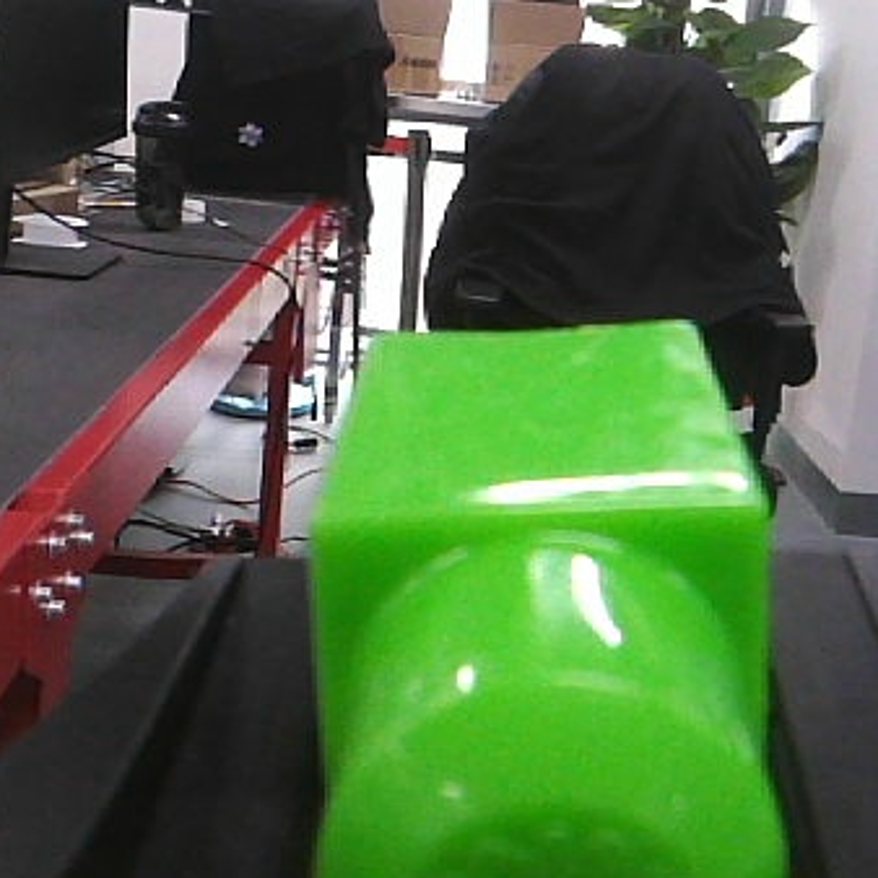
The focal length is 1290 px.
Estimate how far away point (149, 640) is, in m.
0.10
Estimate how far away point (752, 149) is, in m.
2.39
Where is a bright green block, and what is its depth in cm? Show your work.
Location: (539, 590)
Opposite edges: (316, 644), (771, 636)
Apparent size = √((771 − 316)² + (644 − 636)²) = 455 px
Physical size ≈ 3.1 cm
Depth = focal length × physical size ÷ apparent size = 1290 × 3.1 ÷ 455 = 8.8 cm
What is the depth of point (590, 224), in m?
2.33
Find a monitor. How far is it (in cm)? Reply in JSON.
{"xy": [58, 74], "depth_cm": 165.2}
